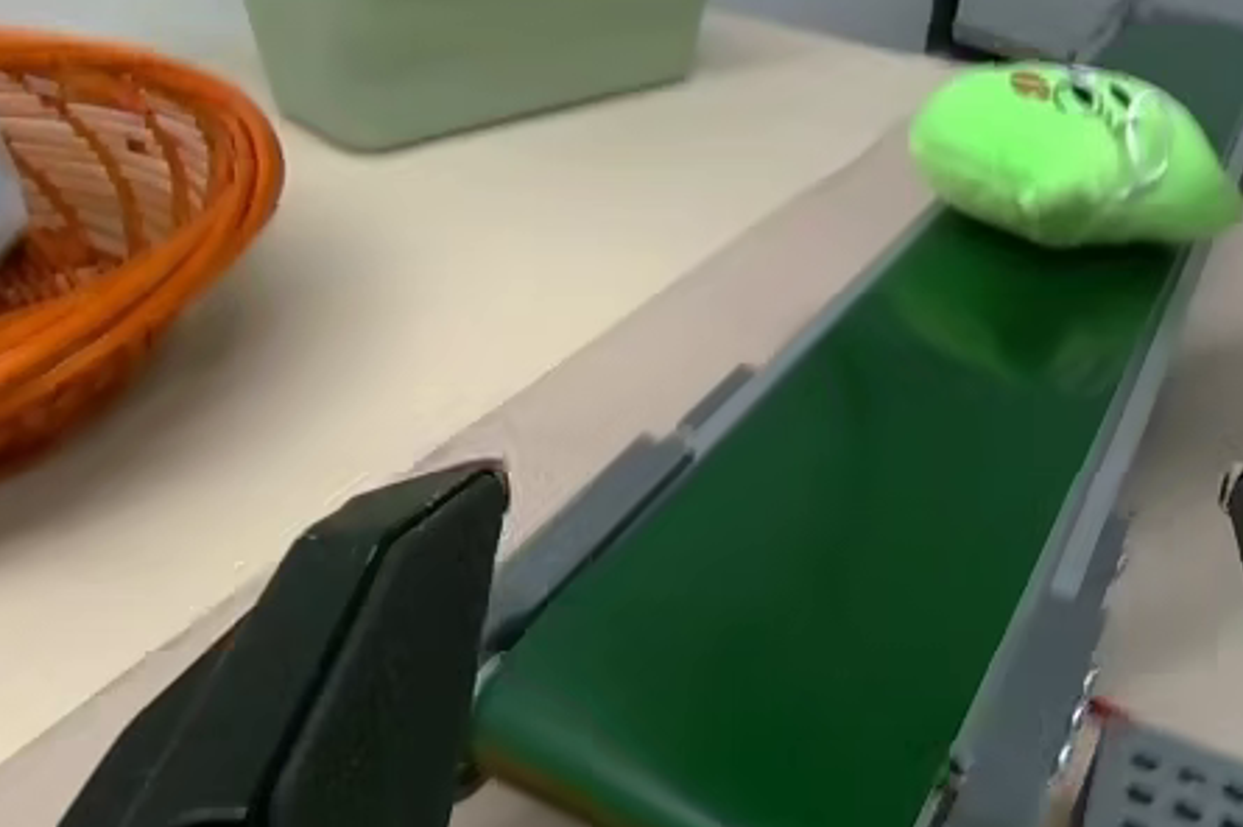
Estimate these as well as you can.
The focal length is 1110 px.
Question: Estimate the physical length of the lime-green toy from the picture. Tell me briefly.
Answer: Taking its longest dimension, the lime-green toy measures about 9.3 cm.

Question: Give the depth of the lime-green toy relative to the camera. Tell me briefly.
Answer: Along the camera's viewing axis, the lime-green toy is 31.7 cm out.

Question: Measure the width of the lime-green toy from the image. Tell me briefly.
Answer: From the image, the width of the lime-green toy is estimated at 5.5 cm.

